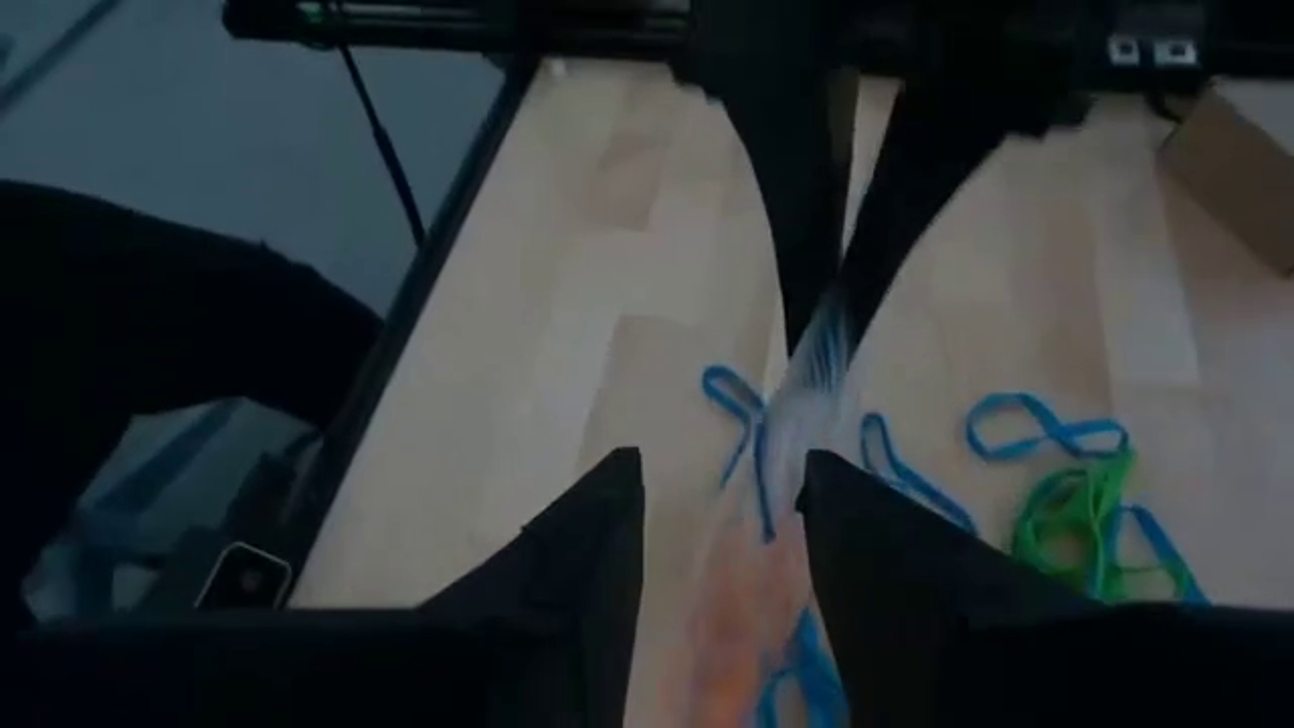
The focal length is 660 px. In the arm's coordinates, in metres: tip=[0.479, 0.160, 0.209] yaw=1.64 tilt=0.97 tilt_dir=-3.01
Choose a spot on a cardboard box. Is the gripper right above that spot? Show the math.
Cardboard box: pixel (1228, 150)
Where the gripper would land: (719, 683)
Offset right in the image ≈ 0.294 m
Offset up in the image ≈ 0.258 m
Image right, in the arm's axes = (cos(yaw), sin(yaw)) = (cos(1.64), sin(1.64)) = (-0.069, 0.998)
Image up, in the arm's axes = (-sin(yaw), cos(yaw)) = (-0.998, -0.069)
Move = offset right × image right + offset up × image up = 0.294 × (-0.069, 0.998) + 0.258 × (-0.998, -0.069) = (-0.278, 0.276) m
Target = tip + move = (0.479, 0.160) + (-0.278, 0.276) = (0.201, 0.436) m
Length of the move = √((-0.278)² + 0.276²) = 0.392 m
Lined up (within 0.02 m)? 0.392 ≥ 0.02, so no
